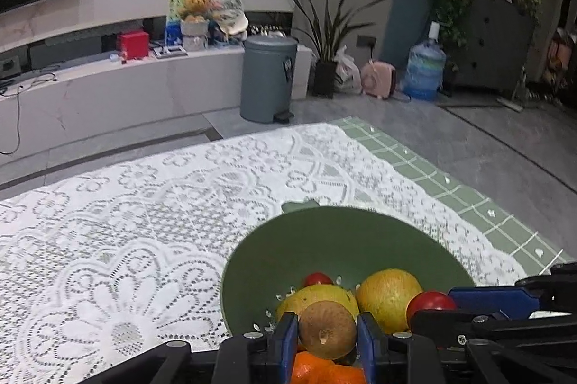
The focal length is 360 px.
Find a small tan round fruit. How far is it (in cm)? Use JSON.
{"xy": [325, 323], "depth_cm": 14.9}
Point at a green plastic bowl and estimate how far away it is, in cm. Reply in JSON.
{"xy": [349, 244], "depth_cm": 33.6}
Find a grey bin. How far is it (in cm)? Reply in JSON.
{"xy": [270, 56], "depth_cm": 141.9}
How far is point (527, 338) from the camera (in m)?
0.111
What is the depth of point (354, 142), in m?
0.627
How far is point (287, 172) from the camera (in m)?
0.513
